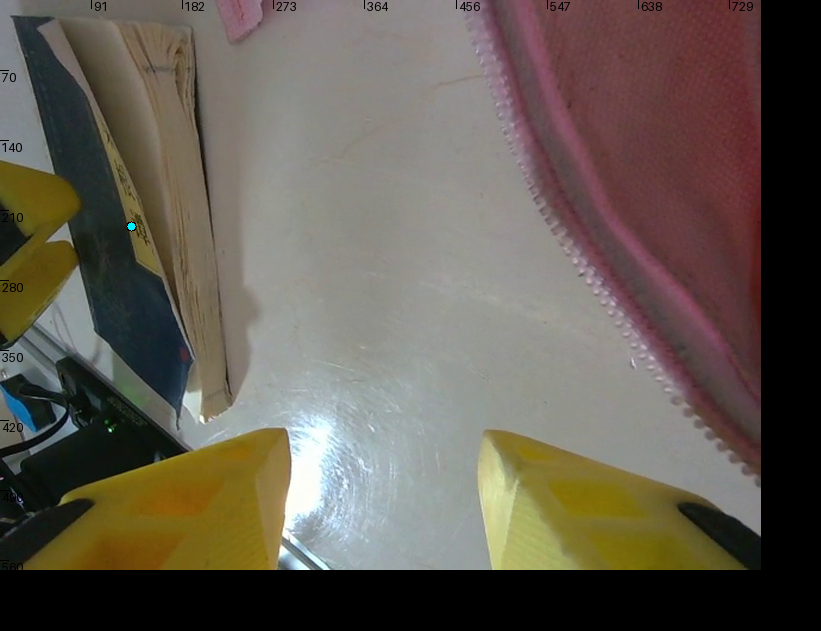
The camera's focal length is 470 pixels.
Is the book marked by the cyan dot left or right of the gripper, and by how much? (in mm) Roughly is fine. 119 millimeters left
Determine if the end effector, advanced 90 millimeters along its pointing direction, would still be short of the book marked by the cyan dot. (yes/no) Yes
